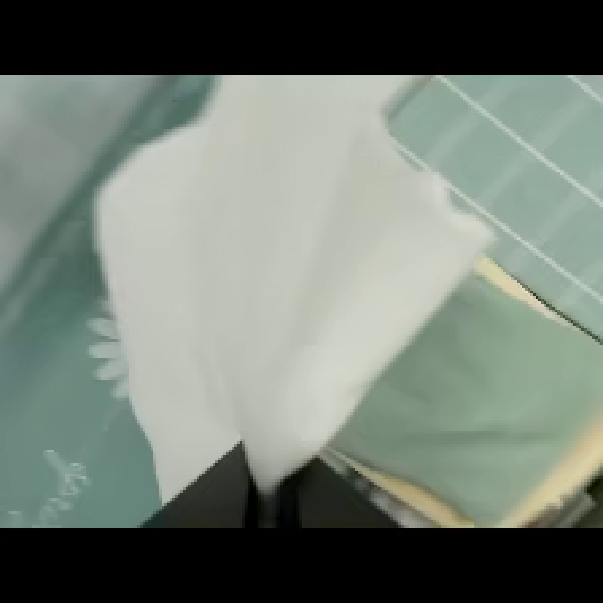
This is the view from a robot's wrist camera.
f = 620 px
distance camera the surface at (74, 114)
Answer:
490 millimetres
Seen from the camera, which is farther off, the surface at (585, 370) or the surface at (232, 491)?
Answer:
the surface at (585, 370)
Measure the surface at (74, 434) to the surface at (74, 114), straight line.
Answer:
266 millimetres
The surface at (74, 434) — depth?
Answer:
537 millimetres
